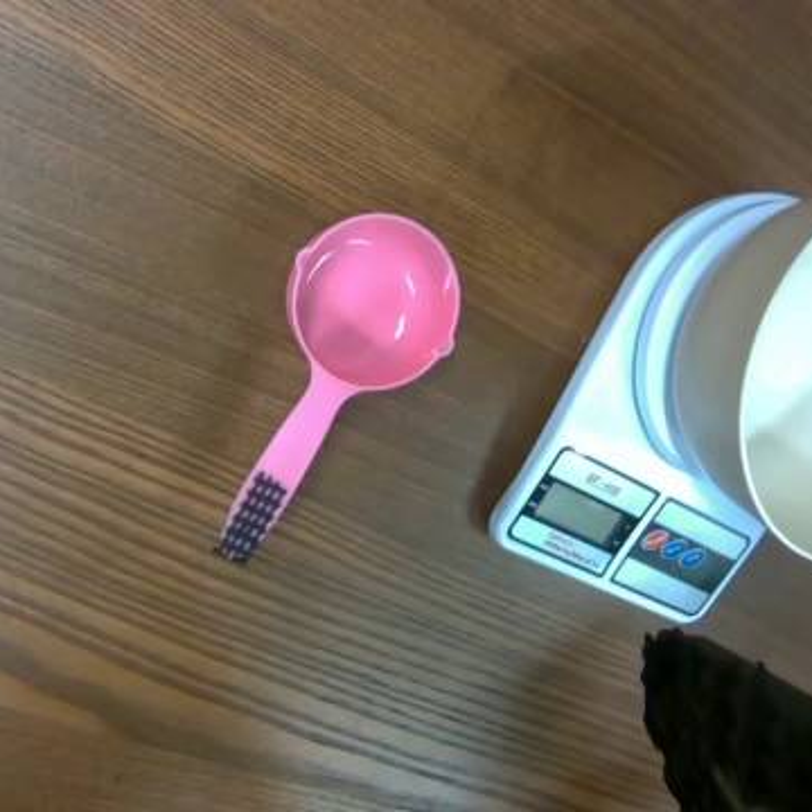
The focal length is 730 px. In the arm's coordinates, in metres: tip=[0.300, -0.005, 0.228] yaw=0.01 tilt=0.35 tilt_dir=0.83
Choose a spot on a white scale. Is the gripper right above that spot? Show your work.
White scale: at (616, 515)
Going straight down, the gripper lands at: (191, 374)
Offset right in the image ≈ 0.213 m
Offset up in the image ≈ -0.078 m
Image right, in the arm's axes = (cos(yaw), sin(yaw)) = (cos(0.01), sin(0.01)) = (1.000, 0.010)
Image up, in the arm's axes = (-sin(yaw), cos(yaw)) = (-0.010, 1.000)
Move = offset right × image right + offset up × image up = 0.213 × (1.000, 0.010) + (-0.078) × (-0.010, 1.000) = (0.214, -0.076) m
New position = tip + move = (0.300, -0.005) + (0.214, -0.076) = (0.514, -0.081) m
Distance to move = √(0.214² + (-0.076)²) = 0.227 m
Lined up (within 0.02 m)? 0.227 ≥ 0.02, so no
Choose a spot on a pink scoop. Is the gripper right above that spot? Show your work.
Pink scoop: at (375, 278)
Going straight down, the gripper lands at: (191, 374)
Offset right in the image ≈ 0.082 m
Offset up in the image ≈ 0.042 m
Image right, in the arm's axes = (cos(yaw), sin(yaw)) = (cos(0.01), sin(0.01)) = (1.000, 0.010)
Image up, in the arm's axes = (-sin(yaw), cos(yaw)) = (-0.010, 1.000)
Move = offset right × image right + offset up × image up = 0.082 × (1.000, 0.010) + 0.042 × (-0.010, 1.000) = (0.082, 0.043) m
New position = tip + move = (0.300, -0.005) + (0.082, 0.043) = (0.382, 0.038) m
Distance to move = √(0.082² + 0.043²) = 0.093 m
Lined up (within 0.02 m)? 0.093 ≥ 0.02, so no
